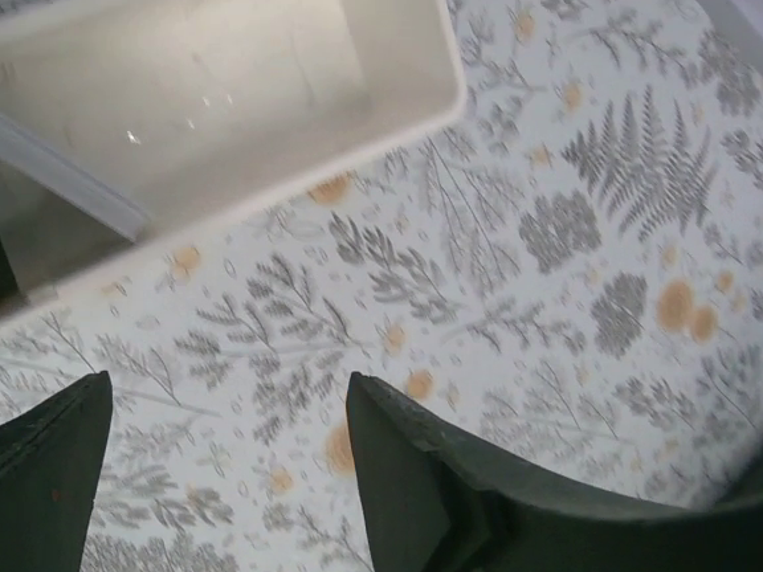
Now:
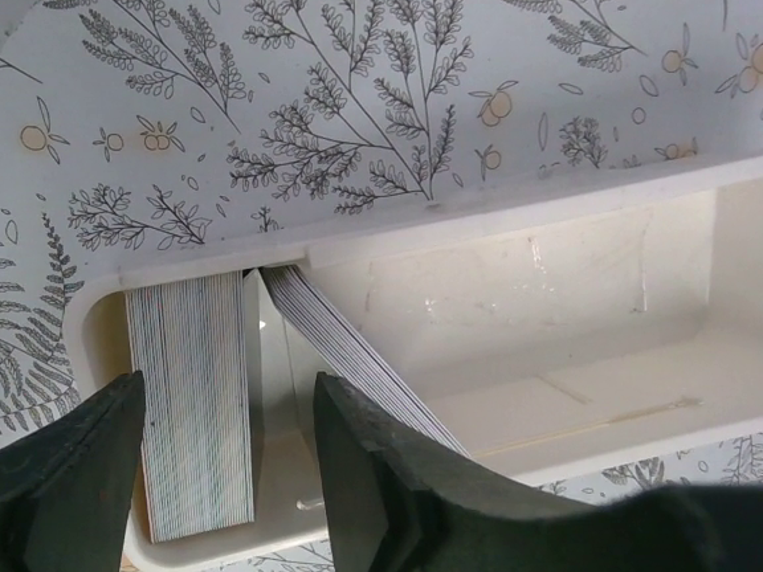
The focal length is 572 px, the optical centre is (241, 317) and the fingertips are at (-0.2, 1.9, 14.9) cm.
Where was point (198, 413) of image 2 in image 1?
out of view
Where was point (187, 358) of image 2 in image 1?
out of view
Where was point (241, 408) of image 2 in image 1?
out of view
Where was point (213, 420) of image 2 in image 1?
out of view
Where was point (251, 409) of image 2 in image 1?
out of view
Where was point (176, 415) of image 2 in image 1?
out of view
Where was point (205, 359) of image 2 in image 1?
out of view
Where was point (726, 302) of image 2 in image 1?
[375, 82]
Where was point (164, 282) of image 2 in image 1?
out of view
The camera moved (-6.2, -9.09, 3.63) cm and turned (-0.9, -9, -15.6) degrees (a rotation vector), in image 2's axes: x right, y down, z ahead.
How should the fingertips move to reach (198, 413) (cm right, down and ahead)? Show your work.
Same point in image 1: out of view, so can't triangulate
Estimated depth: about 17.1 cm
Right of the camera = (x - centre x) * depth / focal length = (198 - 241) * 17.1 / 572 = -1.3 cm
Down from the camera = (y - centre y) * depth / focal length = (413 - 317) * 17.1 / 572 = 2.9 cm
Offset = (right, down, depth) - fingertips = (-1.3, 2.9, 17.1) - (-0.2, 1.9, 14.9) = (-1.1, 1.0, 2.2) cm
Would closing now pinch that exact spot? no
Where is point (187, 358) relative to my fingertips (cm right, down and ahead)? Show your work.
Same point in image 1: out of view, so can't triangulate
Estimated depth: about 16.6 cm
Right of the camera = (x - centre x) * depth / focal length = (187 - 241) * 16.6 / 572 = -1.6 cm
Down from the camera = (y - centre y) * depth / focal length = (358 - 317) * 16.6 / 572 = 1.2 cm
Offset = (right, down, depth) - fingertips = (-1.6, 1.2, 16.6) - (-0.2, 1.9, 14.9) = (-1.4, -0.7, 1.7) cm
Would closing now pinch that exact spot? no
